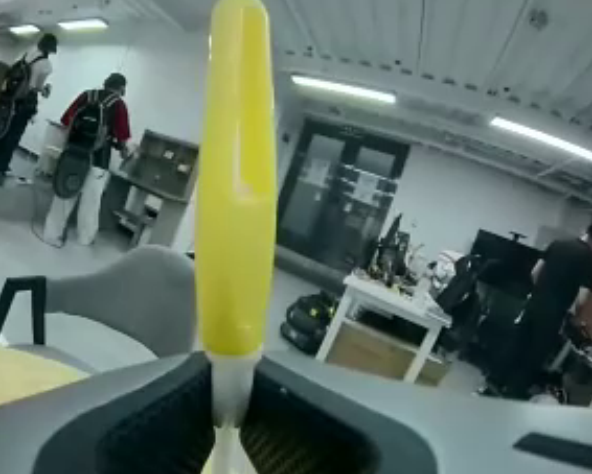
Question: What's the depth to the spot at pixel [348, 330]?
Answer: Around 1.97 m

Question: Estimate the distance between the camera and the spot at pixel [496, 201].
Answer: Around 4.60 m

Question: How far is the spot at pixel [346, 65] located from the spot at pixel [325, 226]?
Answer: Around 2.43 m

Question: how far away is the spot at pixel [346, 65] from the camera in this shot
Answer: Around 3.58 m

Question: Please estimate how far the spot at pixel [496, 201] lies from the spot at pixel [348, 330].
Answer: Around 3.93 m

